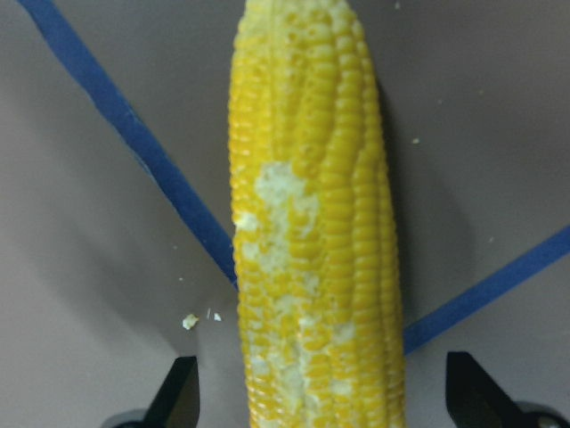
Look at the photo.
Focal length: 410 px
**Which gripper-frame move puts the fingers right at the corn? Answer in a sentence.**
In gripper coordinates, the offset from the fingertips to the corn is 0.6 centimetres to the left, 6.1 centimetres up and 4.8 centimetres back.

